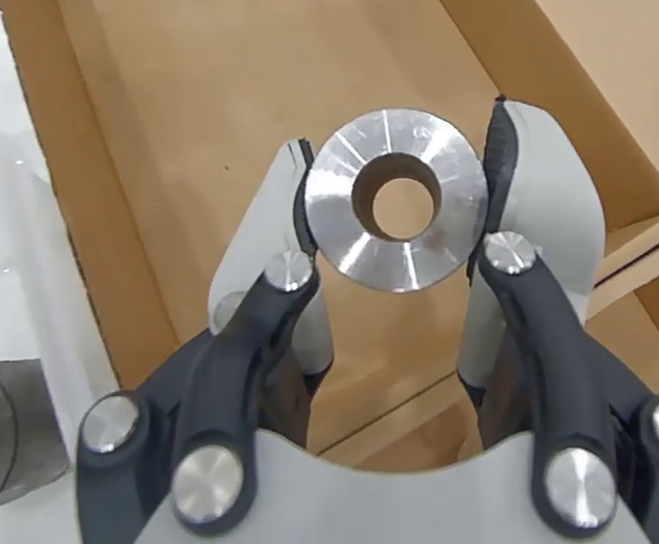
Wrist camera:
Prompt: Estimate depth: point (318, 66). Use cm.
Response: 26 cm from the camera.

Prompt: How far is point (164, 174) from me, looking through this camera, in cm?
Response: Its depth is about 26 cm.

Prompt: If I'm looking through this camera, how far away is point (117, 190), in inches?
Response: 10 in or so.

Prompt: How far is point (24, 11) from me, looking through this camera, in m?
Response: Roughly 0.23 m.

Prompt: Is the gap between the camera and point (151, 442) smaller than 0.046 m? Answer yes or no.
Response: No

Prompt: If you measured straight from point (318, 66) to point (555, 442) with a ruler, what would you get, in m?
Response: Somewhere around 0.24 m.

